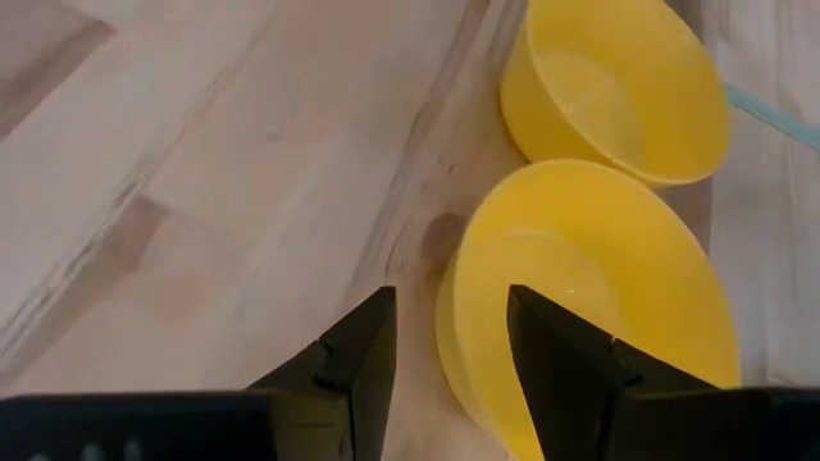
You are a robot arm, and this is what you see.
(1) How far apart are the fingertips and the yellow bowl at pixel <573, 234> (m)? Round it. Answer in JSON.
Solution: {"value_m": 0.10}
